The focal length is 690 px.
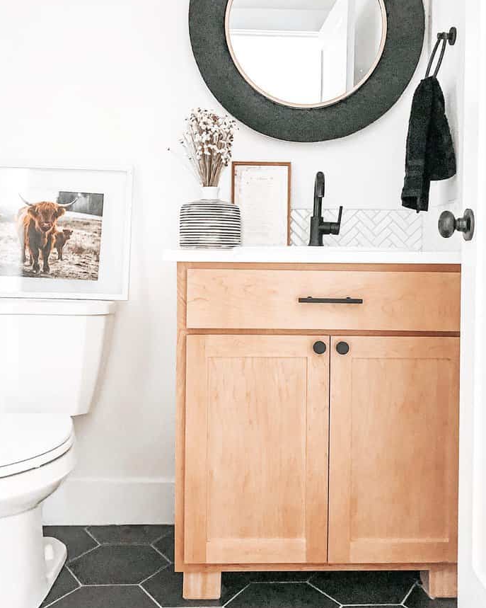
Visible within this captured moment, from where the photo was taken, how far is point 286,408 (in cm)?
173

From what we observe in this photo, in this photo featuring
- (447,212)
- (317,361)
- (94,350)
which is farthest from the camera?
(94,350)

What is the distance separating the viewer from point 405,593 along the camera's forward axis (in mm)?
1804

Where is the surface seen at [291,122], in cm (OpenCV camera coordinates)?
(16, -60, 225)

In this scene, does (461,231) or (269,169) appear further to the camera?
(269,169)

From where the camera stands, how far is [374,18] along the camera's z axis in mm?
2237

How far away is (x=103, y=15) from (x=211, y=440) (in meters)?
1.44

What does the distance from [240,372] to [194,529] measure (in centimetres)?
41

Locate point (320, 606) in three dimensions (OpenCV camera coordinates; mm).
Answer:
(196, 762, 1742)

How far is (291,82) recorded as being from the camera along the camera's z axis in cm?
225

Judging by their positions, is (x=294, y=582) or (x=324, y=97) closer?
(x=294, y=582)

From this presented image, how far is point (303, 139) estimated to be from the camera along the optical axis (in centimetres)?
226

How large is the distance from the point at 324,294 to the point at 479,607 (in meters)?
0.77

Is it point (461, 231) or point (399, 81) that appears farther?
point (399, 81)

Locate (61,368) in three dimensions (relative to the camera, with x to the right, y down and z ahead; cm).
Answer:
(-54, 19, 206)

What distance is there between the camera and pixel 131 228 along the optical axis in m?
2.30

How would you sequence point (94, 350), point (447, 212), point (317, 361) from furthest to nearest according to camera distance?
point (94, 350) > point (317, 361) > point (447, 212)

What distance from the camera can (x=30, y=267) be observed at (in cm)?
228

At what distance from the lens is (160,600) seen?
1783 millimetres

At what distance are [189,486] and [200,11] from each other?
1.49 meters

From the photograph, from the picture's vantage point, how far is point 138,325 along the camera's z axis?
7.64ft

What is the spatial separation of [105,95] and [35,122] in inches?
9.7

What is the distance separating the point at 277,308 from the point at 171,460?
88 centimetres
